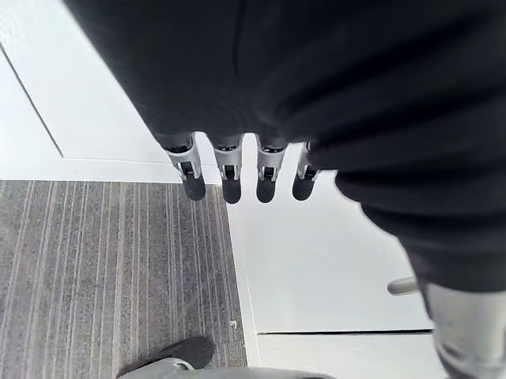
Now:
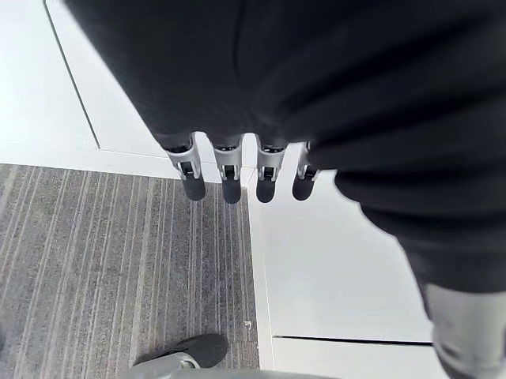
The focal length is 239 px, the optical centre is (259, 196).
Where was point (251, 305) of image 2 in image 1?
[235, 304]
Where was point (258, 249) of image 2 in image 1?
[238, 247]
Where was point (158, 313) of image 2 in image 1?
[139, 321]
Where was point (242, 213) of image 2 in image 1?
[220, 212]
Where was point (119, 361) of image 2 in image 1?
[101, 374]
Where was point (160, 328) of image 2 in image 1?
[143, 336]
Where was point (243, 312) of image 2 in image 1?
[228, 312]
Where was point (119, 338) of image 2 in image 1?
[100, 351]
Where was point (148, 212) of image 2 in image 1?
[121, 219]
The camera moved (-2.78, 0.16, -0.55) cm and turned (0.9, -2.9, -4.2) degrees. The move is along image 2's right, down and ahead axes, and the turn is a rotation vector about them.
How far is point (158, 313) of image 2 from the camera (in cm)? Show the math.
Same point in image 1: (139, 321)
Lens distortion: small
With the camera's turn undone = (139, 321) rotated by (-0.9, 2.9, 4.2) degrees = (144, 314)
Parallax in x = 144 − 158 = -14 px
Pixels from centre = 144 − 259 = -115 px
Depth = (focal length × move right − pixels from centre × move ahead) / parallax = (239 × (-2.78) − (-115) × (-0.55)) / (-14) = (-664.42 − 63.25) / (-14) = -727.67 / (-14) = 52.0 cm
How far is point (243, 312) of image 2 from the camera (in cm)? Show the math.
Same point in image 1: (228, 312)
Lens distortion: small
With the camera's turn undone = (228, 312) rotated by (-0.9, 2.9, 4.2) degrees = (231, 314)
Parallax in x = 231 − 243 = -12 px
Pixels from centre = 231 − 259 = -28 px
Depth = (focal length × move right − pixels from centre × move ahead) / parallax = (239 × (-2.78) − (-28) × (-0.55)) / (-12) = (-664.42 − 15.4) / (-12) = -679.82 / (-12) = 56.7 cm
